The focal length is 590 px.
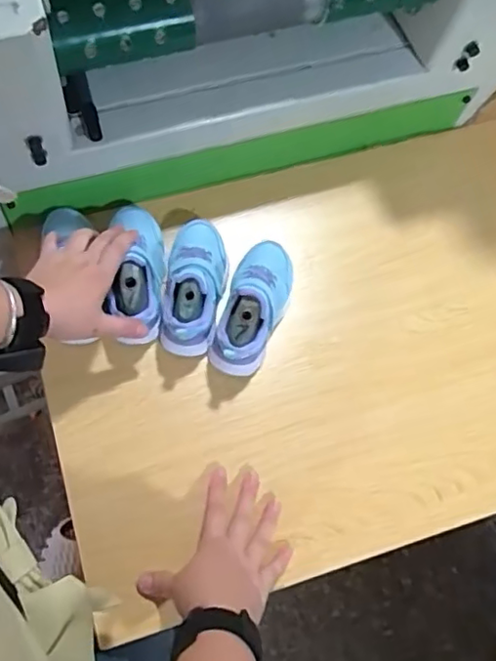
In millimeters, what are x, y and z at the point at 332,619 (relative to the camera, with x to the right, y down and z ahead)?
(170, 599, 1303)

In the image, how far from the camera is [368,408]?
0.71 m

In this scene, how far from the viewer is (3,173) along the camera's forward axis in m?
0.59

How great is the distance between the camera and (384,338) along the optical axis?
0.74 m

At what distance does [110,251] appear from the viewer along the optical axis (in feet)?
2.02

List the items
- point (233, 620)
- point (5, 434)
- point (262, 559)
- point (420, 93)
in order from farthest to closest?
point (5, 434)
point (420, 93)
point (262, 559)
point (233, 620)

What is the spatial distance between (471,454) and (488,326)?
0.16 m

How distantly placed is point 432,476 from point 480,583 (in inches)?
33.53

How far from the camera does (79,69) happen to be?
562 millimetres

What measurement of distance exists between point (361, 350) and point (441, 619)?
0.88 meters

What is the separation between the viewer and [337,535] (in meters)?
0.65

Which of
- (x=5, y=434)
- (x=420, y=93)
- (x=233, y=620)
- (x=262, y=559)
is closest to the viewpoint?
(x=233, y=620)

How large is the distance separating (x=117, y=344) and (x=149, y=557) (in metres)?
0.23

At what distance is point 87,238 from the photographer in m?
0.62

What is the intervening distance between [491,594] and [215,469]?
1.02 meters

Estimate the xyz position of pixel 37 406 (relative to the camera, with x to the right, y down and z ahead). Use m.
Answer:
(-0.474, 0.169, 1.305)

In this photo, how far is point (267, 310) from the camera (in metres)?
0.65

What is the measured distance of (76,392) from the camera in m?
0.66

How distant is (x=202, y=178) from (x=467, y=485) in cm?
47.3

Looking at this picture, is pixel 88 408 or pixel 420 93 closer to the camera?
pixel 88 408

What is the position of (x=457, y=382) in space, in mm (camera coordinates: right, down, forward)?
(243, 59, 729)

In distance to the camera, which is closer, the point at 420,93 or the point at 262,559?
the point at 262,559

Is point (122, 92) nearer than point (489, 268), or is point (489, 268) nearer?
point (122, 92)
